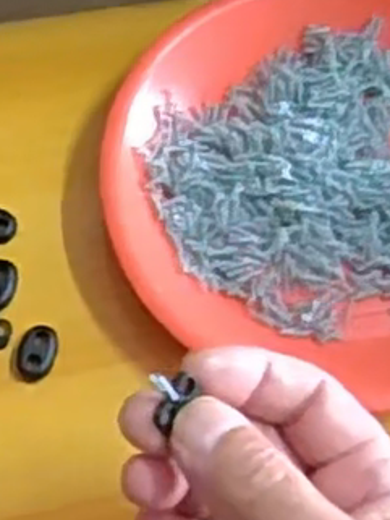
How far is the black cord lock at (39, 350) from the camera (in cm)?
41.7
